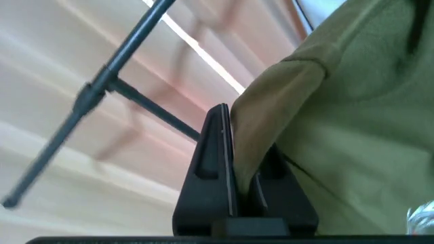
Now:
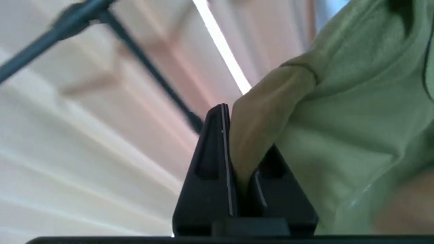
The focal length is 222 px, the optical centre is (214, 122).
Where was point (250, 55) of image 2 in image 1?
[251, 70]
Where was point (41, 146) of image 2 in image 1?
[90, 211]
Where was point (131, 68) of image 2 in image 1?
[149, 117]
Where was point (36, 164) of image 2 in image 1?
[90, 228]
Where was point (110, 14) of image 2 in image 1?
[119, 81]
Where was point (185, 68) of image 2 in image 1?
[195, 101]
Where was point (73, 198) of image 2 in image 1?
out of view
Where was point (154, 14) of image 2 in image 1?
[155, 65]
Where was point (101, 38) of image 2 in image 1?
[116, 101]
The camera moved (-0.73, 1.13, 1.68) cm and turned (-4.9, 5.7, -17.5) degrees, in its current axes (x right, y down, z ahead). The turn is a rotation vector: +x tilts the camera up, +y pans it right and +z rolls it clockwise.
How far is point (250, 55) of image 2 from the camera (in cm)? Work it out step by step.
Match in image 1: (251, 70)
Lens distortion: small
Corrected for the turn = (251, 70) rotated by (4.9, -5.7, 17.5) degrees = (246, 61)
Disparity in y = 61 - 55 = 6 px, too small to triangulate
Depth ≈ 60.0 cm
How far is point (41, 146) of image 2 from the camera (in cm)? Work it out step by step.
Match in image 1: (90, 211)
Lens distortion: small
Corrected for the turn = (90, 211) rotated by (4.9, -5.7, 17.5) degrees = (43, 149)
Disparity in y = 149 - 146 = 3 px, too small to triangulate
Depth ≈ 57.7 cm
